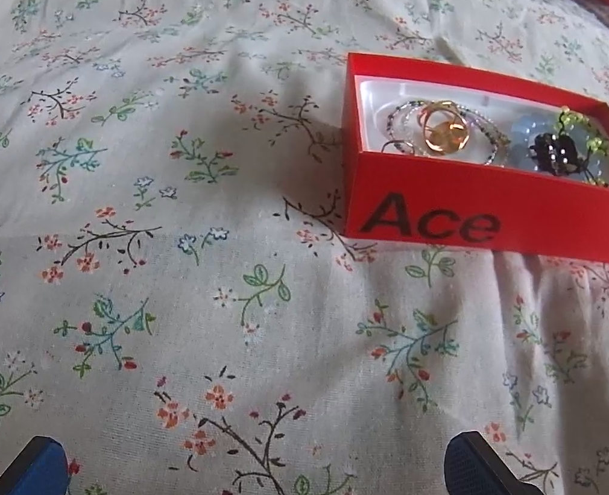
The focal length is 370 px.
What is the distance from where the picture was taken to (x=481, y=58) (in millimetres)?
393

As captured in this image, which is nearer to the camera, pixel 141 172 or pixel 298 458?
pixel 298 458

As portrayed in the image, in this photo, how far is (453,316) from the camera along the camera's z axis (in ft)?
0.66

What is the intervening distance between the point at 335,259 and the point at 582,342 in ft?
0.45

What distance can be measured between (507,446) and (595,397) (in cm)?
5.8

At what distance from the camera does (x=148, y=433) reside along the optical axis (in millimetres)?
149

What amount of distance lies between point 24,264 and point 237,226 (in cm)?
11.0

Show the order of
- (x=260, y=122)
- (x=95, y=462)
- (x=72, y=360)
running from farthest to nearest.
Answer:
1. (x=260, y=122)
2. (x=72, y=360)
3. (x=95, y=462)

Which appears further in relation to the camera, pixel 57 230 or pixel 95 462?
pixel 57 230

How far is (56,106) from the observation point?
27.5 cm

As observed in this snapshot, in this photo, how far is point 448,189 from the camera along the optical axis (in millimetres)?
198

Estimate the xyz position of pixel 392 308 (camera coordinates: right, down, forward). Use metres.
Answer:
(0.041, 0.028, 0.201)

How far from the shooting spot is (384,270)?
214 mm

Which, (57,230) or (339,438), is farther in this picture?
(57,230)

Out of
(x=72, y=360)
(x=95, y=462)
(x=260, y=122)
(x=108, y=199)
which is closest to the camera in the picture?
(x=95, y=462)

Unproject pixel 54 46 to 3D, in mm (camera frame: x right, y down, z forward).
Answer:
(-243, -213, 365)

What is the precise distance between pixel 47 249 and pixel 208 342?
0.325ft

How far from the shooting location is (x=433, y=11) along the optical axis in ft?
1.38

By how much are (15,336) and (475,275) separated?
0.23 m

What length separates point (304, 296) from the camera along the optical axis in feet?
0.65

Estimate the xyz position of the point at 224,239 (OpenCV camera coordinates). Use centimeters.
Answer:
(-3.8, -0.4, 21.0)

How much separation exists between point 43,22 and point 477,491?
0.58 metres

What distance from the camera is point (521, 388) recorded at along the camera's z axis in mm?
181
